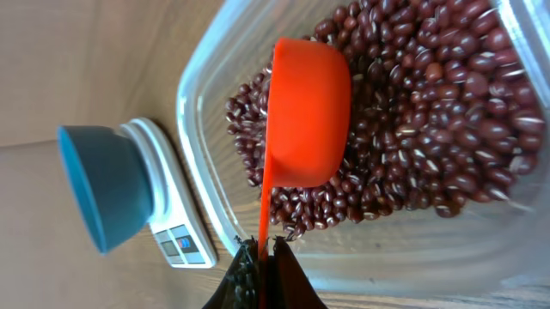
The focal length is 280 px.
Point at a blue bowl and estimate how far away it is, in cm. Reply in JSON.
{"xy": [106, 171], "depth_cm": 29.3}
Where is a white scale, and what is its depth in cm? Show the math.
Pixel: (176, 224)
Edge pixels: (134, 120), (193, 267)
Size in pixels = √((193 − 134)² + (267 − 120)²) = 158 px
True size ≈ 21.0 cm
Depth = focal length × true size ÷ size in pixels = 280 × 21.0 ÷ 158 = 37.2 cm
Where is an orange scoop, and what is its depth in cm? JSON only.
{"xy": [310, 90], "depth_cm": 9.4}
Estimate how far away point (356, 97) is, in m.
0.127
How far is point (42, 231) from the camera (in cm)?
90.9
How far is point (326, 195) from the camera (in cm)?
14.3
